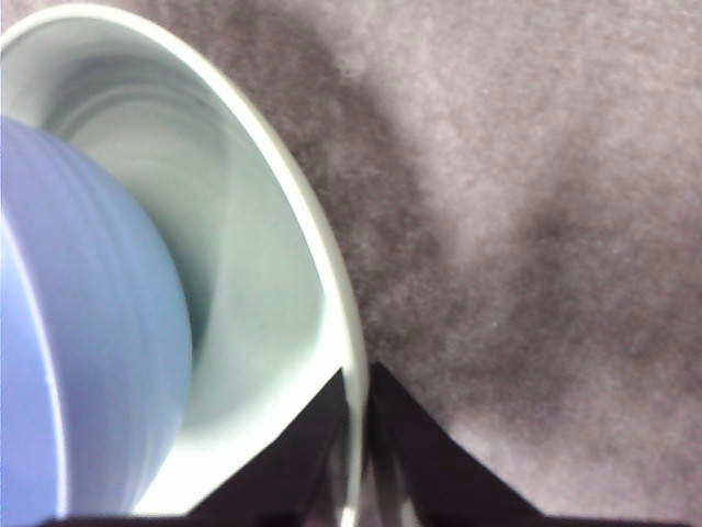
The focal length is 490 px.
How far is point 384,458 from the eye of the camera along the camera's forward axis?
0.096 meters

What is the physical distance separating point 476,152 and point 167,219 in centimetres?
9.1

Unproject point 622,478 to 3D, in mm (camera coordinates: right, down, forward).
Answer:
(53, 43, 99)

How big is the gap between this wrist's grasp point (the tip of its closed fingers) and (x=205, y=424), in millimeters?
58

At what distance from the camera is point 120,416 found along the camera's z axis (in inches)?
4.11

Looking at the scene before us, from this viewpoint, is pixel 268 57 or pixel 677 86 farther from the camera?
pixel 268 57

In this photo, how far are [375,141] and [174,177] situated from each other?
61 mm

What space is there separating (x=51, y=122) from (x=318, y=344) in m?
0.113

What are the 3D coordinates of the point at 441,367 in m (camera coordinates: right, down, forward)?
(0.019, 0.025, 0.118)

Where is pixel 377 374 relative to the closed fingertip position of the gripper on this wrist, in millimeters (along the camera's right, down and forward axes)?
(3, -4, -10)

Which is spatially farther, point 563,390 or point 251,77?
point 251,77

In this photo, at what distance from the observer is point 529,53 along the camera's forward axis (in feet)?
0.320

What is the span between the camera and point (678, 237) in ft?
0.290

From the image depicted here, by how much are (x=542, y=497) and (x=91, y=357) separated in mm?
99

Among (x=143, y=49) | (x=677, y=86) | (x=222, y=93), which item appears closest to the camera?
(x=677, y=86)

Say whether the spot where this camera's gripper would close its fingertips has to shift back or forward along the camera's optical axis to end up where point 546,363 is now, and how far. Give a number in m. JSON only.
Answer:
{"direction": "back", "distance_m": 0.019}

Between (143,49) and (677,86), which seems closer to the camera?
(677,86)

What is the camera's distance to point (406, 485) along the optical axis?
0.249ft

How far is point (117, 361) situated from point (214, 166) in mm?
56

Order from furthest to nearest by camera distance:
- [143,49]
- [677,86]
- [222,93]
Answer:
[143,49], [222,93], [677,86]

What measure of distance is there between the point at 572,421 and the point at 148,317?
0.313 ft

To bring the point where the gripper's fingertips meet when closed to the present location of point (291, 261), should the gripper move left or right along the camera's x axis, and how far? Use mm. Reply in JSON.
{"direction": "left", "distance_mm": 18}

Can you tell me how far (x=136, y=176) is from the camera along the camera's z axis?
148mm

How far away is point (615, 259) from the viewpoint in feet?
0.310

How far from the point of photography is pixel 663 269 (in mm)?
90

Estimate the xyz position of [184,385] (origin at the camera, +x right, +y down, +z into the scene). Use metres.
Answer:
(-0.046, 0.032, 0.129)

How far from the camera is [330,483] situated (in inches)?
3.40
